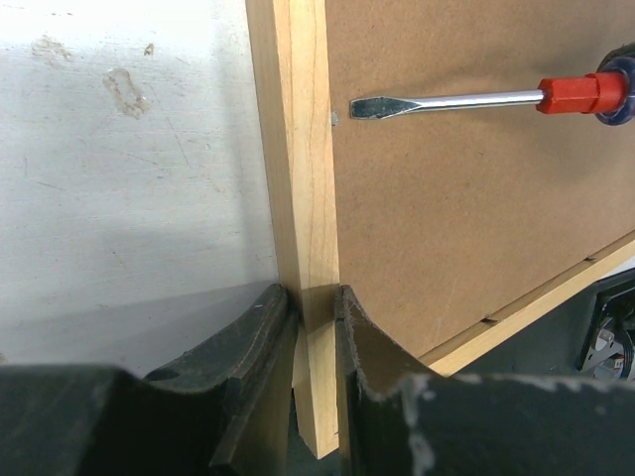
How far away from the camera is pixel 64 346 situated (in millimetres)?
117

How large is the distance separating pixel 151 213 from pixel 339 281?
0.205 ft

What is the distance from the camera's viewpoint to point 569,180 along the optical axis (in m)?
0.227

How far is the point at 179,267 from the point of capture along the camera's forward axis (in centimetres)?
12.7

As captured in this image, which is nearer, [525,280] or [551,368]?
[525,280]

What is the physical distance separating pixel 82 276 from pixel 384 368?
83 mm

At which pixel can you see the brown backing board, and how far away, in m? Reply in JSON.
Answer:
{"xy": [502, 218], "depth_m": 0.203}

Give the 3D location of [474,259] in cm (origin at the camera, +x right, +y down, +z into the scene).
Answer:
(7.5, 1.0, 20.2)

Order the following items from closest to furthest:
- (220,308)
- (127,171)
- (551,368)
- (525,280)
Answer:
(127,171), (220,308), (525,280), (551,368)

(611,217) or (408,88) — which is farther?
(611,217)

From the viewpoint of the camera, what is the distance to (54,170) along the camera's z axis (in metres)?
0.101

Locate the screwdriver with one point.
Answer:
(462, 100)

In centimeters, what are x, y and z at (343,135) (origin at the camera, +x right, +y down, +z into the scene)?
(0.9, -3.3, 13.8)

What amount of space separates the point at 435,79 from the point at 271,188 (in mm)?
71

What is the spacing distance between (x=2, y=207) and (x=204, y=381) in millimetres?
69

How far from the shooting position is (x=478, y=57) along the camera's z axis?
0.519 feet

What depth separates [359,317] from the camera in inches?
4.21

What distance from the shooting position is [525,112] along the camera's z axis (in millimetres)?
186

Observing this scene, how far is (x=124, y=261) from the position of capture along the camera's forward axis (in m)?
0.118
